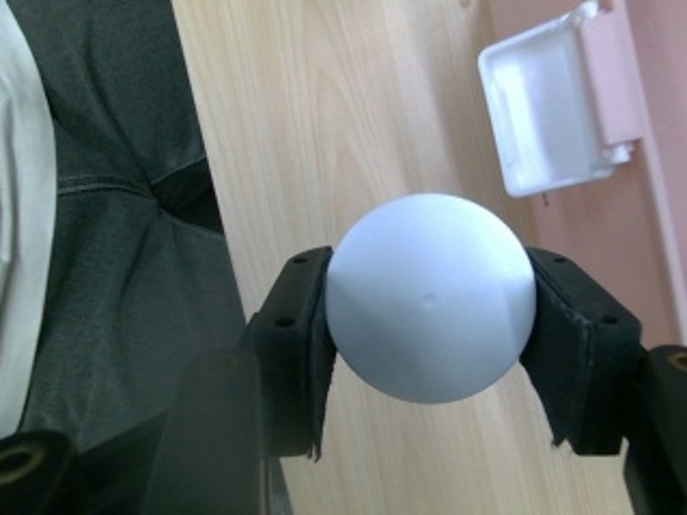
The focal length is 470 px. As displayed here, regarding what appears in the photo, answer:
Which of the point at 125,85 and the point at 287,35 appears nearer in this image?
the point at 287,35

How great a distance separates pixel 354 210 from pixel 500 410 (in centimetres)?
13.1

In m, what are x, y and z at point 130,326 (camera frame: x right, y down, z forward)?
(-0.142, 0.046, 0.327)

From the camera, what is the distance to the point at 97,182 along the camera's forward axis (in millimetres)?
338

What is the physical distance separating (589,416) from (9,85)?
1.222ft

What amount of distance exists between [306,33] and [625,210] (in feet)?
0.623

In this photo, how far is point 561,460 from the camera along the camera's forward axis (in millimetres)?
237

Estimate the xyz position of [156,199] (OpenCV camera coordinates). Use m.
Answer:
(-0.151, -0.047, 0.393)

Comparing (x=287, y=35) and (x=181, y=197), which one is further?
(x=181, y=197)

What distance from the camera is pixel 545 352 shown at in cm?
8.3

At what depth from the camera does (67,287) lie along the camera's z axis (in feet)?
1.092

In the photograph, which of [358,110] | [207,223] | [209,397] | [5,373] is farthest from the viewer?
[207,223]

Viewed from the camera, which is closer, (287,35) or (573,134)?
(573,134)

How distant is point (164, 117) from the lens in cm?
35.5

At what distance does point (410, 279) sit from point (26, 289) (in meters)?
0.314

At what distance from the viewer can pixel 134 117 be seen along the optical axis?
34.9cm

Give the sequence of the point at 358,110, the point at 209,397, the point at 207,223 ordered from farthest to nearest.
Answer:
the point at 207,223 > the point at 358,110 > the point at 209,397

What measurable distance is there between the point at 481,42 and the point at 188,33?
0.155m

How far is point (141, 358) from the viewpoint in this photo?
322mm

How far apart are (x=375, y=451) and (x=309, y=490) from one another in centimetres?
4.3

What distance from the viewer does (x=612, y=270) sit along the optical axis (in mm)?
230

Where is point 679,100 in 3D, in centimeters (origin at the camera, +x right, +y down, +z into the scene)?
(17.0, -8.0, 22.2)

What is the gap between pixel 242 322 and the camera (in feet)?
1.082
